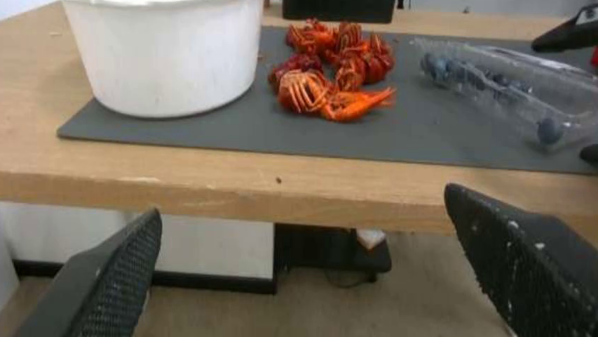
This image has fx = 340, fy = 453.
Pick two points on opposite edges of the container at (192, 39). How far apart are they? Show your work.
Actual size ≈ 18.3 cm
Opposite edges: (76, 41), (258, 38)
Apparent size = √((258 − 76)² + (41 − 38)²) = 182 px
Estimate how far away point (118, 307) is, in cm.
8.7
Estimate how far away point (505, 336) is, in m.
1.124
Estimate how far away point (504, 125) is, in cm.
36.2
